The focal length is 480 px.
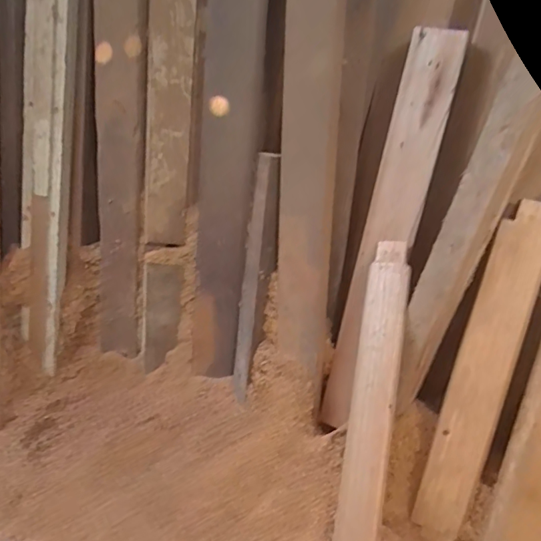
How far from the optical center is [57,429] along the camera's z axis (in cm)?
129.2

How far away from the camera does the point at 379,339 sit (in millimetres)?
992

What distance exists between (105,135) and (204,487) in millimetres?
898

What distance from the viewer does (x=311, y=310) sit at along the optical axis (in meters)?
1.173

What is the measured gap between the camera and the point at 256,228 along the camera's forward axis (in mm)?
1158

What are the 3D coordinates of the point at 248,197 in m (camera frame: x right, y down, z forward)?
(-0.053, -0.174, 1.152)

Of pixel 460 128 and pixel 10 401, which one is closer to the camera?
pixel 460 128

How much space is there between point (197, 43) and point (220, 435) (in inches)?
37.33

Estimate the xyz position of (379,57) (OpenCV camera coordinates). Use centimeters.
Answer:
(24.1, -47.1, 107.4)

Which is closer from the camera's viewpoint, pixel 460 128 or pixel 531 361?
pixel 531 361

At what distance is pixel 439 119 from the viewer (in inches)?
39.83

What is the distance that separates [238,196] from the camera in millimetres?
1152

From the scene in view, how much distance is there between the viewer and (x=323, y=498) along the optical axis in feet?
3.375

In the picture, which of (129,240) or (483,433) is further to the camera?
(129,240)

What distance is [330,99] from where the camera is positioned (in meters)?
1.037

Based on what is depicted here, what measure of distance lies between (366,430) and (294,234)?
45.7 centimetres

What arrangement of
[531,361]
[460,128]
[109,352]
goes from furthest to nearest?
1. [109,352]
2. [460,128]
3. [531,361]

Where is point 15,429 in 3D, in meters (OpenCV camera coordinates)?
(-0.677, 0.421, 1.279)

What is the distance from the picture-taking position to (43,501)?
1186mm

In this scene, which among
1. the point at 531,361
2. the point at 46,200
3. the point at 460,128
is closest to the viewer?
the point at 531,361

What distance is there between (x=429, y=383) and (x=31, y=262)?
103.1cm

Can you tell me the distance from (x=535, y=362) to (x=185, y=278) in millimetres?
800

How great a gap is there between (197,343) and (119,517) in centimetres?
44.7
